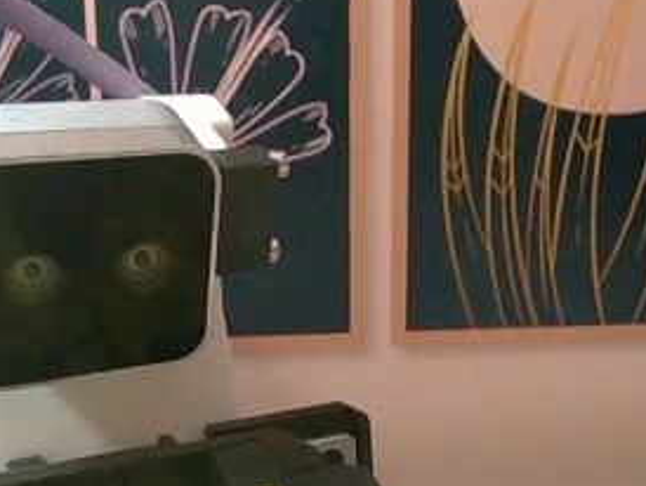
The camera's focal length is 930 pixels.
I'm trying to tell which is farther from the camera, the spot at pixel 300,104 or the spot at pixel 265,484.
spot at pixel 300,104
Report the depth value at the spot at pixel 102,480. Report lengths in centimeters.
16.7
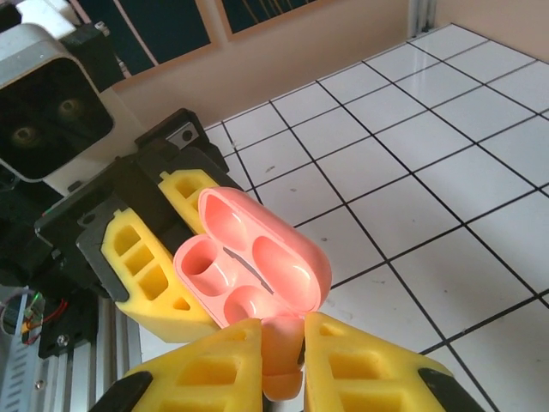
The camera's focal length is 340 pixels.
I'm trying to tell which is farther from the camera, the spot at pixel 175,358 or the spot at pixel 523,226.
spot at pixel 523,226
Report the depth value at the spot at pixel 147,74. Report lengths in centimeters.
61.9
